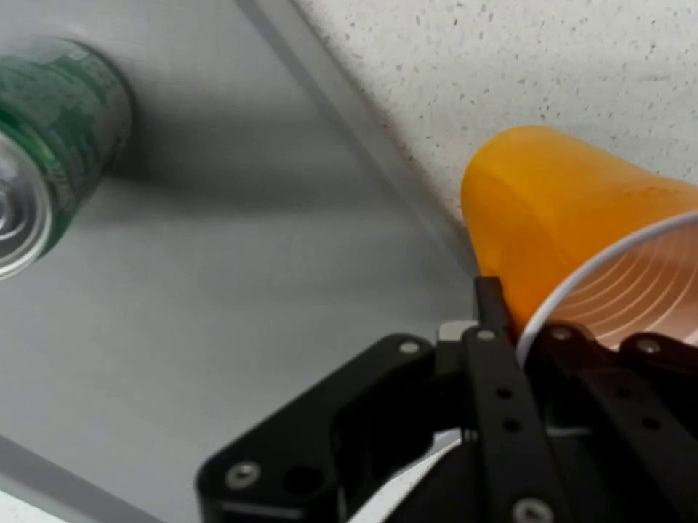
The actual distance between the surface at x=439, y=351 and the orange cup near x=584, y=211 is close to 5.2 cm.
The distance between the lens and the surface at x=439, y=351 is 12.9 cm.
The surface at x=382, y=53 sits 24.7 cm from the camera.
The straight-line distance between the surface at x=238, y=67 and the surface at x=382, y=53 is 6.5 cm.
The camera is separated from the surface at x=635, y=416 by 8.8 cm.
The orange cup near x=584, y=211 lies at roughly 13.3 cm from the camera.
